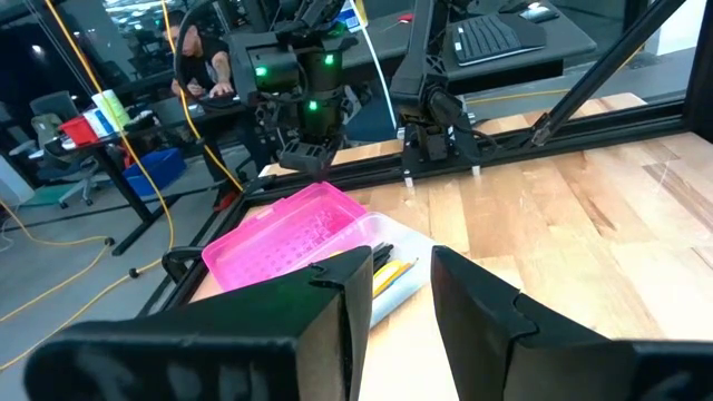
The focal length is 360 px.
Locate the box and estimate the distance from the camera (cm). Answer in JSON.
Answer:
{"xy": [292, 232], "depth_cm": 56.1}

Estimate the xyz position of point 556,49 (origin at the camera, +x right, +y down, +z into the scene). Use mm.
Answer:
(414, -326, 754)

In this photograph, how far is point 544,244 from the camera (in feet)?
1.350

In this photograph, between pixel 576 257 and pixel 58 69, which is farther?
pixel 58 69

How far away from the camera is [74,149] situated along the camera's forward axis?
2.032 metres

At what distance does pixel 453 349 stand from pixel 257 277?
44.7 cm

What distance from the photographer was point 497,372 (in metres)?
0.065

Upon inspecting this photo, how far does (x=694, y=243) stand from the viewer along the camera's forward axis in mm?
359

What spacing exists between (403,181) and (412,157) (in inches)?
1.80

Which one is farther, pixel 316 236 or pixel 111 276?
pixel 111 276

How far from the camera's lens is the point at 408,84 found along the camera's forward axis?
512 mm

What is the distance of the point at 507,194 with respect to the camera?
0.507 m

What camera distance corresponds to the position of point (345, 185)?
63.8 cm

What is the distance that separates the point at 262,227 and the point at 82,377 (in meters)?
0.540

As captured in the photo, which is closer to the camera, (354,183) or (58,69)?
(354,183)

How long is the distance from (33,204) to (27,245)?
35.41 inches

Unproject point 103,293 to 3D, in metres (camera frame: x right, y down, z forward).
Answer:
(-1.533, 0.533, 2.133)

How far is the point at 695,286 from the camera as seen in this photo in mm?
321
